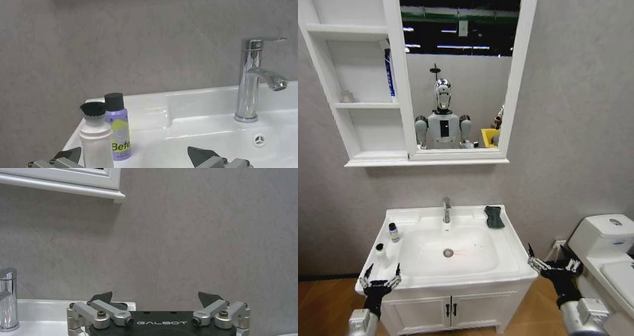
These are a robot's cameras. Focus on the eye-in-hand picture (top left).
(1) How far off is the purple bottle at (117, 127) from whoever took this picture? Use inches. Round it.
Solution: about 16 inches
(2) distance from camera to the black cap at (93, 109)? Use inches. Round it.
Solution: about 10 inches
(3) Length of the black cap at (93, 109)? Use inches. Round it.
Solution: about 1 inch
